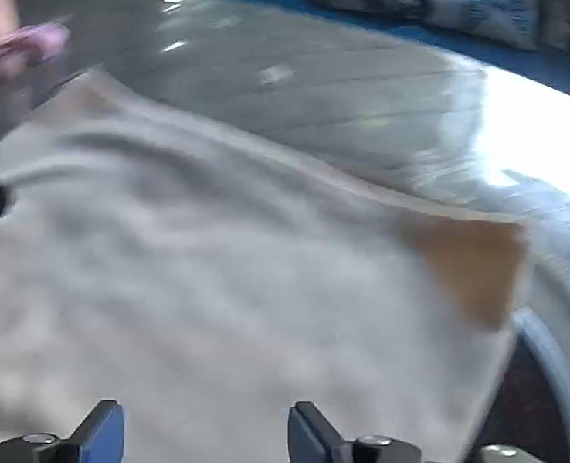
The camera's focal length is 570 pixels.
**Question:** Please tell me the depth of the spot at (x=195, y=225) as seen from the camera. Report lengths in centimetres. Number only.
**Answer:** 26.8

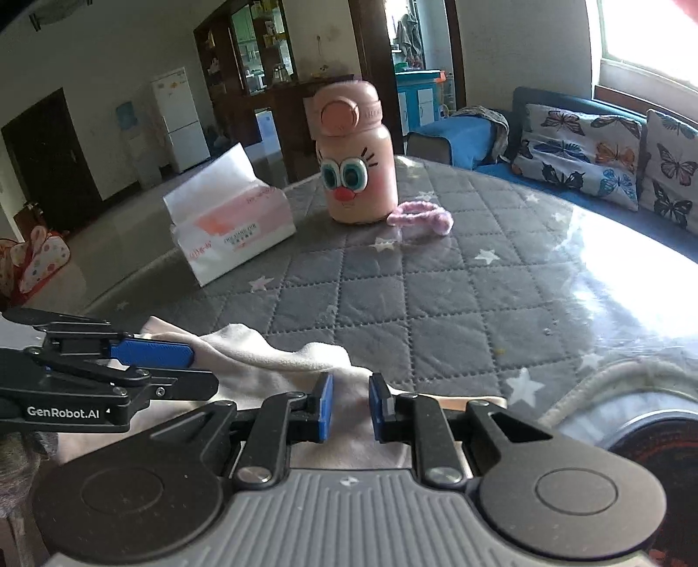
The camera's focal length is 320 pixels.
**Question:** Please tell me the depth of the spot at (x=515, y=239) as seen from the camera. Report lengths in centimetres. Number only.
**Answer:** 29.8

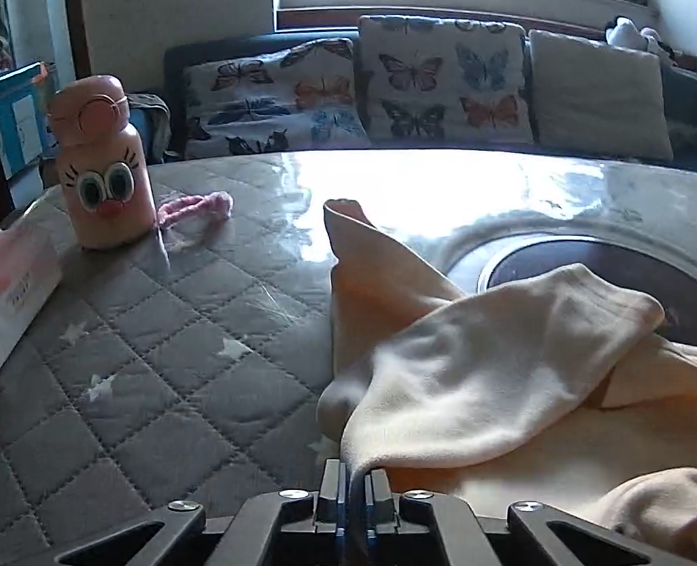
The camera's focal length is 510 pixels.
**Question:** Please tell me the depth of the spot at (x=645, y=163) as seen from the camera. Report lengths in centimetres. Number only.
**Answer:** 171.6

